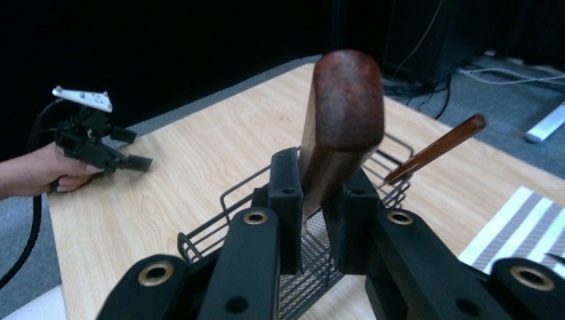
**Question:** What's the distance to the caddy at (267,220) from the camera position?
**Answer:** Roughly 71 mm.

**Question:** What's the distance to pixel (471,263) from the camera position?
**Answer:** Roughly 325 mm.

**Question:** What's the distance to pixel (220,208) from the camera position?
**Answer:** Roughly 412 mm.

**Question:** What's the distance to pixel (16,108) from the camera position?
**Answer:** Roughly 683 mm.

**Question:** What's the distance to pixel (545,122) from the camera position?
**Answer:** Roughly 1375 mm.

**Question:** What's the distance to pixel (500,131) from the camera position?
**Answer:** Roughly 1408 mm.

**Question:** Between pixel (351,266) and pixel (220,208), how far is it?
**Answer:** roughly 348 mm

